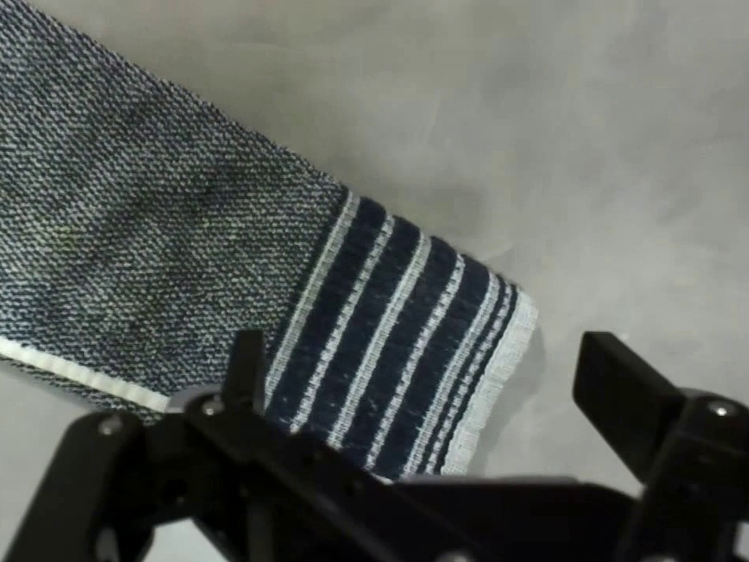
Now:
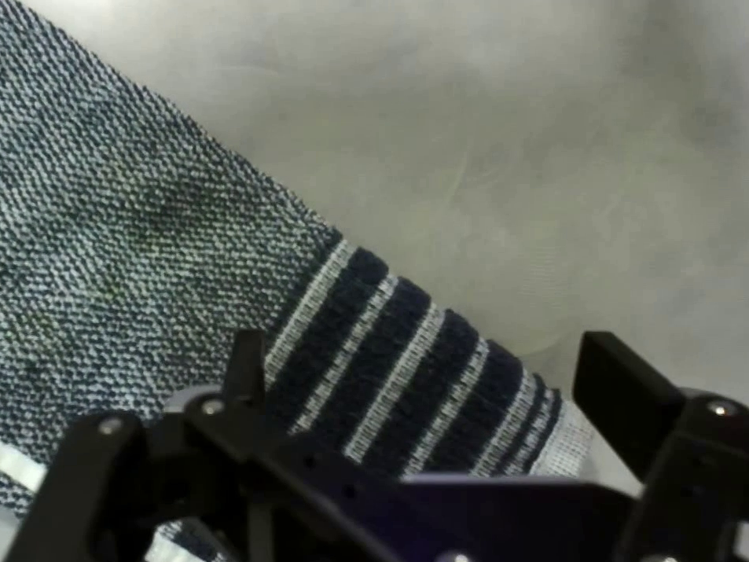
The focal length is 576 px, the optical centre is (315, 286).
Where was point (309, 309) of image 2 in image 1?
[331, 252]
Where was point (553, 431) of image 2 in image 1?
[512, 317]
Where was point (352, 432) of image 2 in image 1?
[372, 336]
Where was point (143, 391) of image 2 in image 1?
[218, 330]
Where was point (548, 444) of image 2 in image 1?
[509, 327]
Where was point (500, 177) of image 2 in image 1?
[464, 117]
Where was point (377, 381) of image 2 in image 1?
[386, 298]
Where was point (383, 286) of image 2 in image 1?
[385, 227]
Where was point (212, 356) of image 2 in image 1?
[264, 298]
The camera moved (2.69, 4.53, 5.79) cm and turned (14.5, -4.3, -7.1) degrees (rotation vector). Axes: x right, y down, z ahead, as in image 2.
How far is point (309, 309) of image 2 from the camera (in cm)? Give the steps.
In image 1: (331, 252)
Lens distortion: small
Corrected for the turn = (331, 252) rotated by (-14.5, 4.3, 7.1) degrees = (370, 404)
Parallax in y = 404 - 309 = 95 px
Pixels from centre = 404 - 286 = 118 px
Depth = (focal length · move down - pixels from centre · move ahead) / parallax = (576 · 4.53 - 118 · 5.79) / 95 = (2609.28 - 683.22) / 95 = 1926.06 / 95 = 20.3 cm
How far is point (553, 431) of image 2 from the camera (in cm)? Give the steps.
In image 1: (512, 317)
Lens distortion: small
Corrected for the turn = (512, 317) rotated by (-14.5, 4.3, 7.1) degrees = (559, 501)
Parallax in y = 501 - 431 = 70 px
Pixels from centre = 501 - 286 = 215 px
Depth = (focal length · move down - pixels from centre · move ahead) / parallax = (576 · 4.53 - 215 · 5.79) / 70 = (2609.28 - 1244.85) / 70 = 1364.43 / 70 = 19.5 cm
